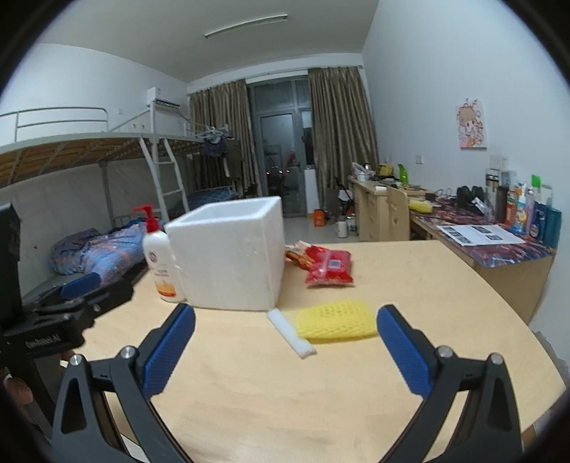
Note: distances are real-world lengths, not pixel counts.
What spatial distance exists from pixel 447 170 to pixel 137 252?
2361 millimetres

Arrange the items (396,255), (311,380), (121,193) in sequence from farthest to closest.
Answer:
(121,193) → (396,255) → (311,380)

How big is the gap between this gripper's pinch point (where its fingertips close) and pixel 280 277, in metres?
0.28

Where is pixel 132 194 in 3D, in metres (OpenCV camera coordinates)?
(-2.075, -0.656, 2.390)

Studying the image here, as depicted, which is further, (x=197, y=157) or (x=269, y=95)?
(x=197, y=157)

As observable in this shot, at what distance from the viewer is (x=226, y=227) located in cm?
30.3

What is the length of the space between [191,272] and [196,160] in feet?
13.36

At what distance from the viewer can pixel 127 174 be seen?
2263mm

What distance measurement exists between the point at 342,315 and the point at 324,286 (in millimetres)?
121

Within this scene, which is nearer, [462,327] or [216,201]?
[462,327]

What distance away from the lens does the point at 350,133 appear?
10.445ft

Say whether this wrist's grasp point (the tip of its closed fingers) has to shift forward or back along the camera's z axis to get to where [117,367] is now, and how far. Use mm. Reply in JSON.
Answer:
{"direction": "back", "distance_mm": 78}

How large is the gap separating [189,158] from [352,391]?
4400mm

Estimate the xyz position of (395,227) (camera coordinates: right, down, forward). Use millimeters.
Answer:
(556, -78, 1006)

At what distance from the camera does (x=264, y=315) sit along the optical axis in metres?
0.34

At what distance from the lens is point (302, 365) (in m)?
0.24

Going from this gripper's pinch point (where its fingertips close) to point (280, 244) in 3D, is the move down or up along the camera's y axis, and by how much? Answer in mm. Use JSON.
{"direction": "up", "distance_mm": 33}

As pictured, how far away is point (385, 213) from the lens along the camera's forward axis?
1565 mm

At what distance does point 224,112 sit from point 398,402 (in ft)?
13.93

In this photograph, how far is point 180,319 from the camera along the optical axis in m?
0.09

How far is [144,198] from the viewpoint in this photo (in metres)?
2.64

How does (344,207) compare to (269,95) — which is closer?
(344,207)

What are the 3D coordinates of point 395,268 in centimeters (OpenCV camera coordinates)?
(24.3, 5.6, 43.5)

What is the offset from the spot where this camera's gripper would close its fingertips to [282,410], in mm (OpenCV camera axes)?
(-4, 138, 49)

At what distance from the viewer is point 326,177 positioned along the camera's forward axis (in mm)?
3476

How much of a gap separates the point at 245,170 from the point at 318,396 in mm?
3840

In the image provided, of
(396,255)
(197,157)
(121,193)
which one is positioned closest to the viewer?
(396,255)
